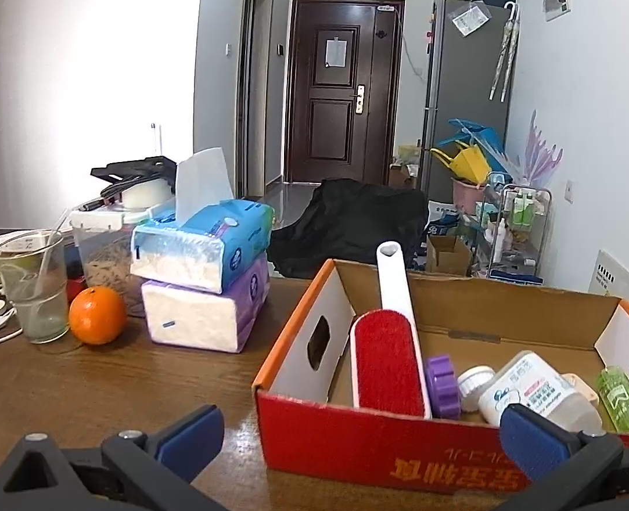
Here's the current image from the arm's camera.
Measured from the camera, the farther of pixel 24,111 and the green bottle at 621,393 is pixel 24,111.
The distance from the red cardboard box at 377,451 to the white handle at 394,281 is 0.19 meters.
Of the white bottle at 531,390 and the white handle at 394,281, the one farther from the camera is the white handle.
